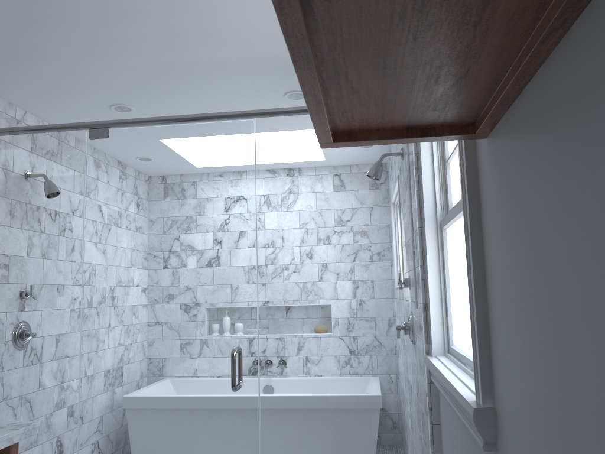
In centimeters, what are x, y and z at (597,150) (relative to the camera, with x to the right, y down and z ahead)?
(34, -9, 60)

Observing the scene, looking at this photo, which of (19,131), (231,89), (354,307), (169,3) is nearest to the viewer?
(169,3)

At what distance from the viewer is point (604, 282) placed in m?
0.59

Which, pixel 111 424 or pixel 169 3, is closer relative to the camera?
pixel 169 3

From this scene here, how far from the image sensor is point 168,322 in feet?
20.9

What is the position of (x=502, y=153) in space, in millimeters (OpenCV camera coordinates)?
(382, -139, 1001)

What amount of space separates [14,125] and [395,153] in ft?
14.1

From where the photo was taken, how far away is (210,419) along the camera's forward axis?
16.6 feet

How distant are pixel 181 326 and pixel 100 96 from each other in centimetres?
386

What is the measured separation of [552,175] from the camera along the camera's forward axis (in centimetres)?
74

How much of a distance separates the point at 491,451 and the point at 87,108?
9.56 feet

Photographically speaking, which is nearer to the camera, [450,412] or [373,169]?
[450,412]

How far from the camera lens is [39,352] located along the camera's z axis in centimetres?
508

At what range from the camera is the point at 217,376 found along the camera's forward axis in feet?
19.6

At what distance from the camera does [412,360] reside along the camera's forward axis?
504 centimetres

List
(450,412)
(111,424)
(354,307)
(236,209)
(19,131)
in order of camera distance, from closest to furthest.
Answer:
1. (450,412)
2. (19,131)
3. (111,424)
4. (354,307)
5. (236,209)

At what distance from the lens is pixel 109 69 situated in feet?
8.72

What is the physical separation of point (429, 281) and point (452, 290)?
1.33 m

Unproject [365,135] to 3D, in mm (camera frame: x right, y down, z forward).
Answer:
(134, -196, 1117)

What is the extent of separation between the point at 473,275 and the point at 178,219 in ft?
20.7

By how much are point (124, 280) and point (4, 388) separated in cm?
184

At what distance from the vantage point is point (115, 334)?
5836 mm
